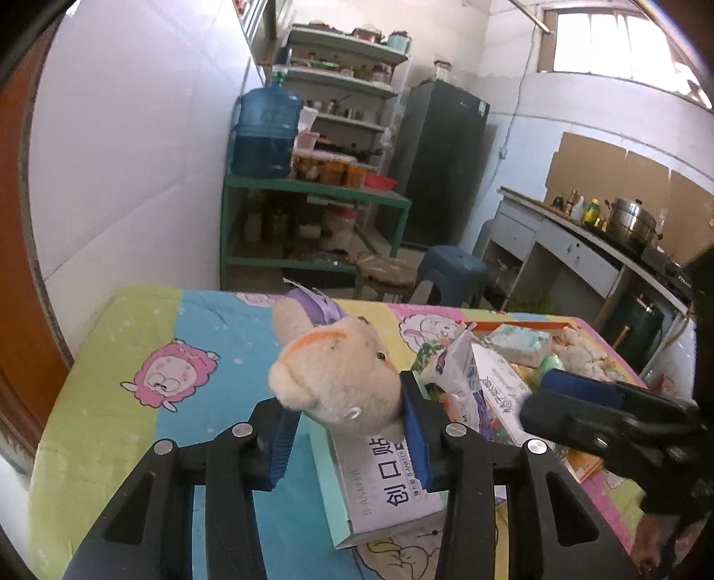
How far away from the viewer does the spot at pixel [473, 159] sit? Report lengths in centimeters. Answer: 196.4 cm.
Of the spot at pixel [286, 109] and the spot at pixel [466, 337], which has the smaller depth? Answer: The spot at pixel [466, 337].
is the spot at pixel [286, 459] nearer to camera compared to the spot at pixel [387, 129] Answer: Yes.
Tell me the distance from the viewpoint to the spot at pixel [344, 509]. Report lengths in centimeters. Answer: 9.0 cm.
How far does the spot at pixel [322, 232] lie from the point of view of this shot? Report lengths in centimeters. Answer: 180.0 cm.
